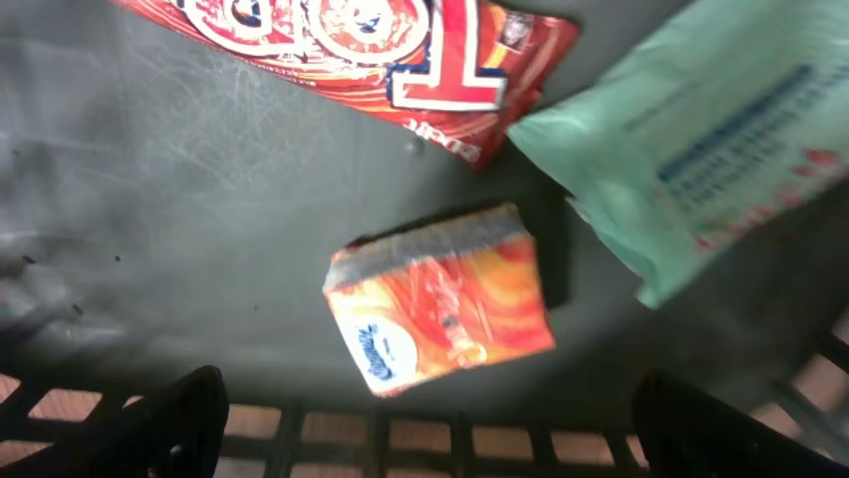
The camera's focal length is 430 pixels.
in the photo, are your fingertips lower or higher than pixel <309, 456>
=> In the photo, the fingertips appear higher than pixel <309, 456>.
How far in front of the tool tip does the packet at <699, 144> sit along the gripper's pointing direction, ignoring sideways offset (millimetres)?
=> About 54 millimetres.
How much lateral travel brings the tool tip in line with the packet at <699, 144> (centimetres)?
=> Looks like 8.0 centimetres to the right.
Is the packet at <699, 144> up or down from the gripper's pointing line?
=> Shift up.
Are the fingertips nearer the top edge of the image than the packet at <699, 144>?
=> No.
